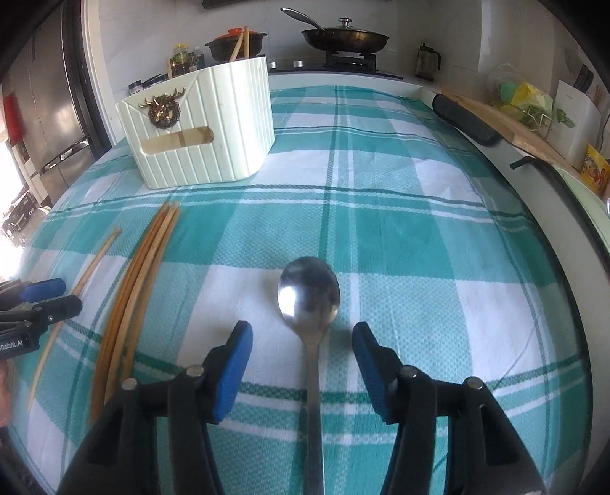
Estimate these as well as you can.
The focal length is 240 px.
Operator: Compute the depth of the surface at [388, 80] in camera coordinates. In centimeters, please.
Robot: approximately 45.7 centimeters
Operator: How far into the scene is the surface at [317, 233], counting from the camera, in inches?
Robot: approximately 6.9 inches
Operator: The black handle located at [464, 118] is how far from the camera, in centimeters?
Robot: approximately 28.2 centimeters
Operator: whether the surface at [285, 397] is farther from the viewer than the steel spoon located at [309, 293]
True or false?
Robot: false
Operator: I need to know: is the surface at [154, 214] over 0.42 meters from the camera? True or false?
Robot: false
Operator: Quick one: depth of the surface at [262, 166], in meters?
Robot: approximately 0.243 meters
